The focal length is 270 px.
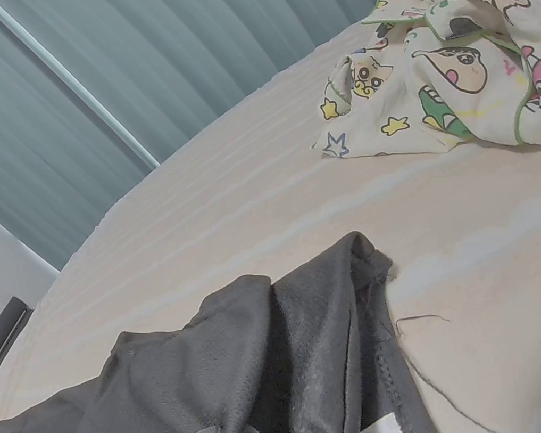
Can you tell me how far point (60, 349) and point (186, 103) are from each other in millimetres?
1378

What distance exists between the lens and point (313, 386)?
0.083 meters

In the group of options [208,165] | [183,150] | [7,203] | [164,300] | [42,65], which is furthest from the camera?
[7,203]

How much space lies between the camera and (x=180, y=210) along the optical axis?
43.3 centimetres

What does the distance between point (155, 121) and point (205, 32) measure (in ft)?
1.773

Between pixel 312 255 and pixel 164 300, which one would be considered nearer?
pixel 312 255

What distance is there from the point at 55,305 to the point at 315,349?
806 millimetres

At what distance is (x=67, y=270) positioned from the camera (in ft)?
2.942

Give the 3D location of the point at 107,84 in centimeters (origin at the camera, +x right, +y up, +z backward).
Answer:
(-84.5, 77.5, -133.3)

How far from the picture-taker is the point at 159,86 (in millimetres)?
1375

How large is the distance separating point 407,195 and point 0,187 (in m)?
2.575

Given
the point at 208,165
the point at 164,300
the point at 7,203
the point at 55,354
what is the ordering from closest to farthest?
the point at 164,300
the point at 55,354
the point at 208,165
the point at 7,203

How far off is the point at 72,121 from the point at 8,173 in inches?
29.80

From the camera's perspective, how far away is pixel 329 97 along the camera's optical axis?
269 millimetres

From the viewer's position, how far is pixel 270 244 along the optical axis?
20.6 centimetres

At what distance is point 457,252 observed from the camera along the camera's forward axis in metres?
0.117

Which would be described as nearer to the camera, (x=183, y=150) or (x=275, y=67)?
(x=183, y=150)

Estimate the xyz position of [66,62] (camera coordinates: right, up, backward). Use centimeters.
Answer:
(-106.4, 93.6, -123.2)

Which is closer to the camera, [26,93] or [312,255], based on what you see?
[312,255]

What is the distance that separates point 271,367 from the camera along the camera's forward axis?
93 millimetres

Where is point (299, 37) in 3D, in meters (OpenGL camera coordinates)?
(0.162, 0.868, -1.283)

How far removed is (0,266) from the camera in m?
1.630

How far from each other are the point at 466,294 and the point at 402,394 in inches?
1.94
